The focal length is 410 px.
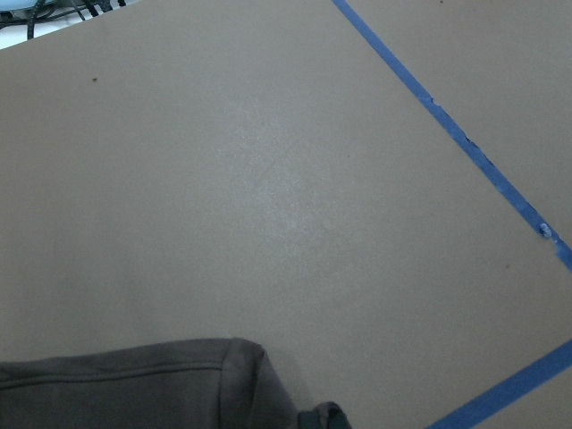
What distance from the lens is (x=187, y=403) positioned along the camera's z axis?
0.686 feet

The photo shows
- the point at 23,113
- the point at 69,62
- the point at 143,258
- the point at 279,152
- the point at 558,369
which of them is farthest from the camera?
the point at 69,62

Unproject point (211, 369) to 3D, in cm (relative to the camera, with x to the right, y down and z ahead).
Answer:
(-4.0, 8.2, 21.6)

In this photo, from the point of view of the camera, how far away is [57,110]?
0.315 meters

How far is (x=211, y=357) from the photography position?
0.219 meters

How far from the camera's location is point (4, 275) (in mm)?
249

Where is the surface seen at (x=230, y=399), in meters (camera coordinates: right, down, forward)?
(-0.029, 0.094, 0.208)

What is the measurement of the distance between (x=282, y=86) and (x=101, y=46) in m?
0.163

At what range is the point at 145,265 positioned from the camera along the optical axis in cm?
24.9

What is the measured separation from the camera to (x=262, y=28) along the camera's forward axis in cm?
35.2

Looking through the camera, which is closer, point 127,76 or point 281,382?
point 281,382

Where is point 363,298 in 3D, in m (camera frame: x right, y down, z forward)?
(0.043, 0.048, 0.233)

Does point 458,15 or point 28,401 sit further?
point 458,15

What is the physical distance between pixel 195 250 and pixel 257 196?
0.053 metres

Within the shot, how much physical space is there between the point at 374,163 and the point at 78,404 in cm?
22.3

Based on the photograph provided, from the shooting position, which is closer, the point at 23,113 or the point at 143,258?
the point at 143,258

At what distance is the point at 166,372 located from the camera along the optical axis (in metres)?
0.218

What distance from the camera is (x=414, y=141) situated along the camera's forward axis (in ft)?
0.938

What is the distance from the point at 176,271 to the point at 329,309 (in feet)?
0.304

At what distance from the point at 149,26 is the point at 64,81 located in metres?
0.087

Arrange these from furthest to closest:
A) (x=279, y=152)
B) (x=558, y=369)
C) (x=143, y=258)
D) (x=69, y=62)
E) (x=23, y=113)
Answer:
(x=69, y=62) > (x=23, y=113) > (x=279, y=152) > (x=143, y=258) > (x=558, y=369)

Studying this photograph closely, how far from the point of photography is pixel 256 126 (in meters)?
0.299

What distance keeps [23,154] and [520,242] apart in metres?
0.336
